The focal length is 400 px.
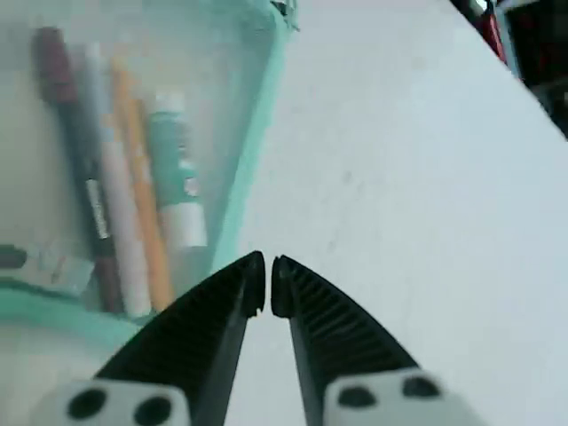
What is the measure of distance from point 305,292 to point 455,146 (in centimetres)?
31.3

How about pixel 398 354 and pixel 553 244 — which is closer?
pixel 398 354

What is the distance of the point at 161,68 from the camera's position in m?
0.253

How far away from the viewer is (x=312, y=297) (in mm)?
114

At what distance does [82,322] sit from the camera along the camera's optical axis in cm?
18.6

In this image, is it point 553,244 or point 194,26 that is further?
point 553,244

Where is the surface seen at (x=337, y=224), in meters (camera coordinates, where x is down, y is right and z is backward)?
(0.008, 0.030, -0.278)

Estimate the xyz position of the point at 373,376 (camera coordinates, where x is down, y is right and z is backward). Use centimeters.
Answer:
(3.4, 1.6, -8.3)

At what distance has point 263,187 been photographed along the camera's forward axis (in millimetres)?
259

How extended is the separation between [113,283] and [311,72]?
0.712 feet

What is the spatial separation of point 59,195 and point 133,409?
0.527 ft

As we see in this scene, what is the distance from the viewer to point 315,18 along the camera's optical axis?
34.6cm

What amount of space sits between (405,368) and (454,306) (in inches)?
9.75

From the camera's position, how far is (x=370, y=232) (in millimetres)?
291

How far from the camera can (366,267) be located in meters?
0.278

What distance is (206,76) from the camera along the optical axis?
0.879ft

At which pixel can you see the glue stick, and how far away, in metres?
[174,177], 0.231 metres
